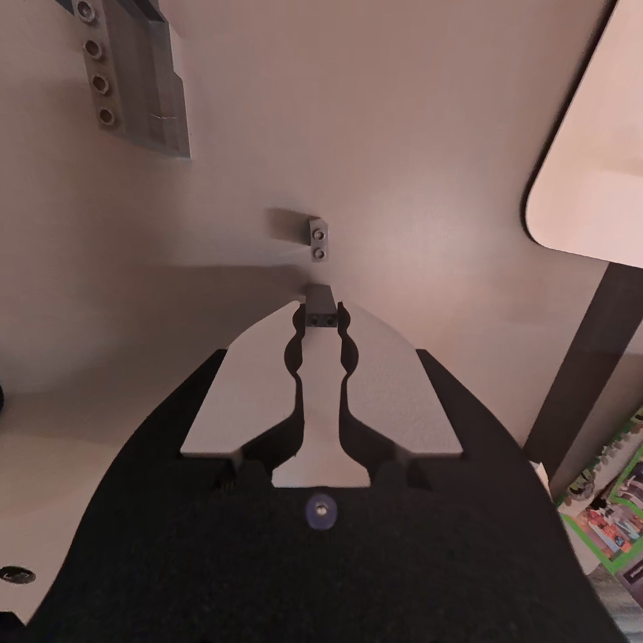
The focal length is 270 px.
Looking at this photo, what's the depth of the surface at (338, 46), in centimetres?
Around 12.9 cm
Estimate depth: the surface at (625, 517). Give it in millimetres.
Around 235 mm
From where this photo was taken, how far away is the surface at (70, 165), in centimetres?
Around 14.2 cm
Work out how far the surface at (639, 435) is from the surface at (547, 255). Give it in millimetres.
Around 197 mm
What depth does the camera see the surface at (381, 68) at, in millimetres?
Around 133 mm
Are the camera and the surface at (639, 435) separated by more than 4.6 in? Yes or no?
Yes
